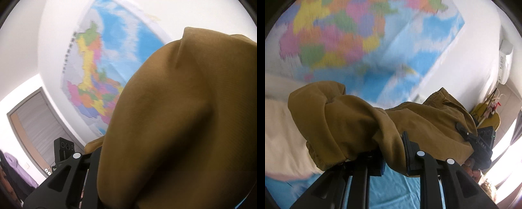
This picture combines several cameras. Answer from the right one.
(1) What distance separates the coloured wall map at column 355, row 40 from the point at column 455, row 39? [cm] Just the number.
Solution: 46.9
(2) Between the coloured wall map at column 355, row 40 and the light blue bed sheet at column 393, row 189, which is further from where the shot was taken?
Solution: light blue bed sheet
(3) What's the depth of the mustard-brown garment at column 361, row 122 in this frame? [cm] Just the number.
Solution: 8.8
